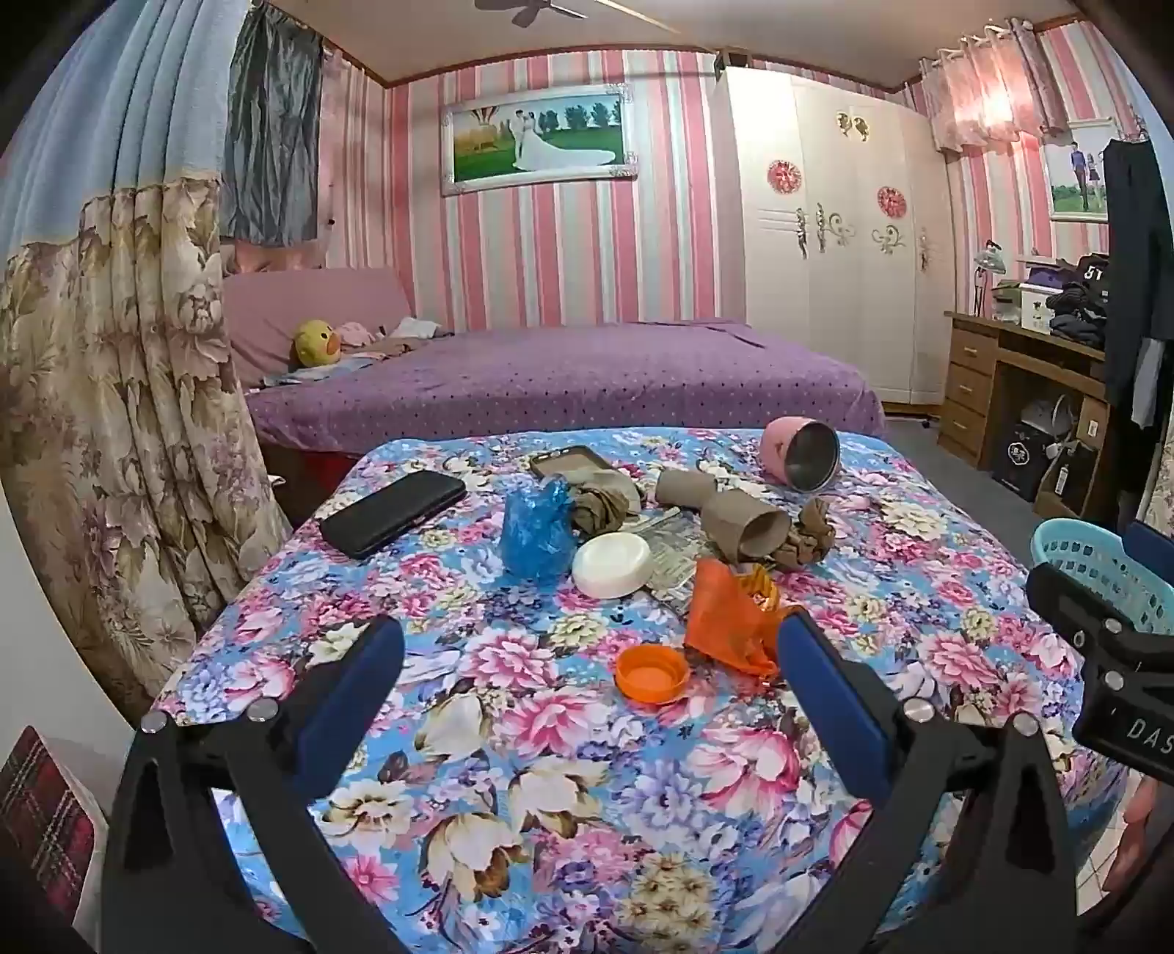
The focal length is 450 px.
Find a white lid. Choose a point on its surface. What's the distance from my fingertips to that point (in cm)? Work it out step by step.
Where the fingertips would meet: pixel (587, 599), depth: about 13.1 cm
White lid: pixel (613, 563), depth: about 32.1 cm
Forward = object depth - fingertip depth = 32.1 - 13.1 = 19.0 cm
Right of the fingertips: about 1.9 cm
Down from the fingertips: about 2.4 cm
Straight-line distance = sqrt(forward^2 + right^2 + down^2) = sqrt(19.0^2 + 1.9^2 + 2.4^2) = 19.2 cm
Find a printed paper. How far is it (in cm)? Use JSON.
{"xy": [672, 562], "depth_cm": 33.9}
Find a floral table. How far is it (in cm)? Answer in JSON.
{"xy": [558, 734], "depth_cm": 20.8}
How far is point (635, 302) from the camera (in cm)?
287.5
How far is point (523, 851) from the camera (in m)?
0.146
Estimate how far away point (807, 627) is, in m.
0.089
